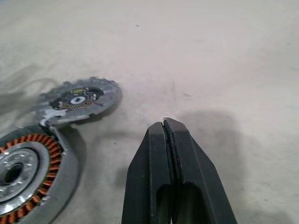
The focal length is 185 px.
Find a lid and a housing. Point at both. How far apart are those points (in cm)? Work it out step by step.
Lid: pixel (76, 100), depth ≈ 19.7 cm
Housing: pixel (23, 172), depth ≈ 13.9 cm
Gap in the image plane ≈ 6.2 cm
Depth gap = 19.7 - 13.9 = 5.8 cm
Distance = √(gap in the image plane² + depth gap²) = √(6.2² + 5.8²) = 8.5 cm
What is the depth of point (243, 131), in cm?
15.1
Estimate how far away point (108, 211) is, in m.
0.133
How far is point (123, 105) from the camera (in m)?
0.198
